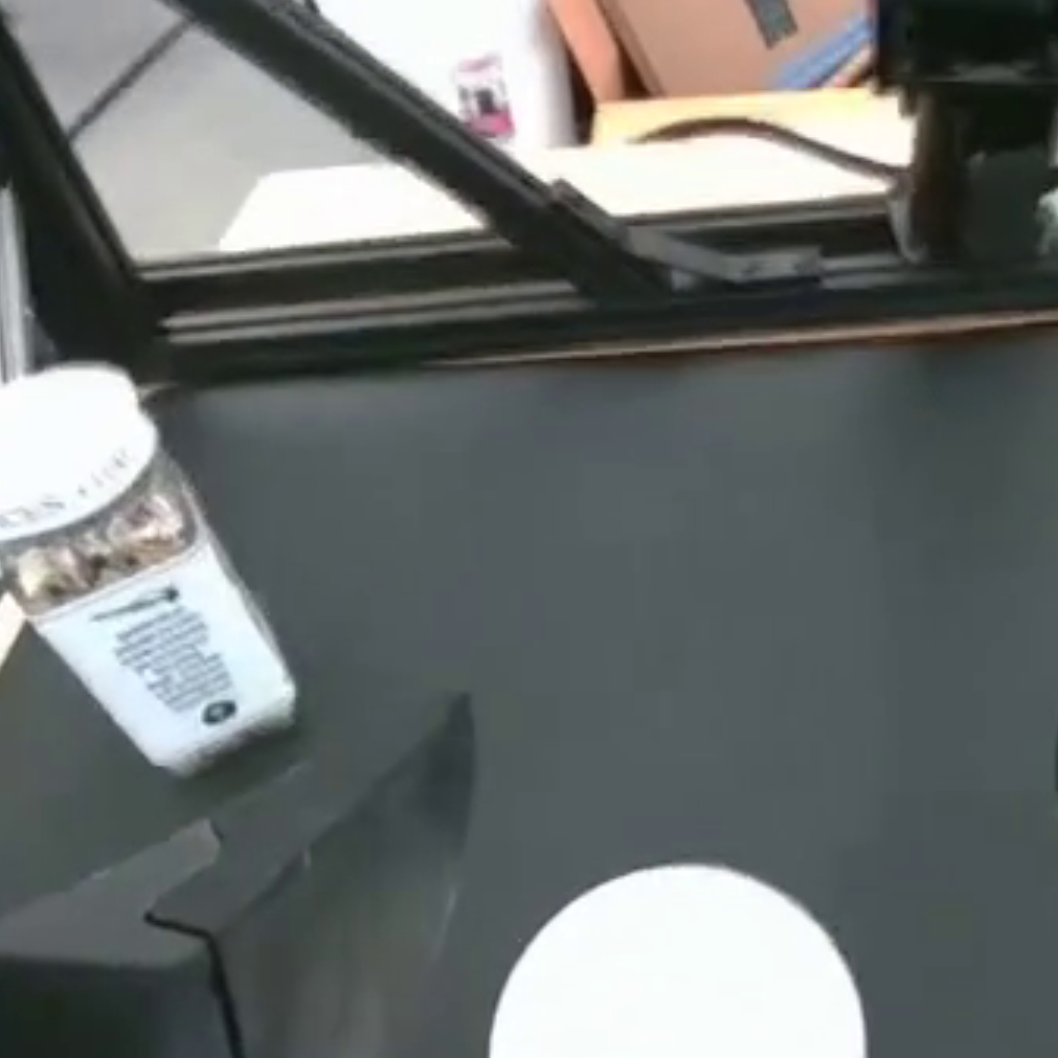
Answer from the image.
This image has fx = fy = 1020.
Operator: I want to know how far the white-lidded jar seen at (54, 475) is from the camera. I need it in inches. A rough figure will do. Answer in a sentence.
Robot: Relative to the camera, the white-lidded jar seen at (54, 475) sits at a depth of 9 in.
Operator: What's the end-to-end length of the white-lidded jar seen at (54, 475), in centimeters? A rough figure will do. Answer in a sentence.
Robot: The physical length of the white-lidded jar seen at (54, 475) comes to roughly 11 cm.
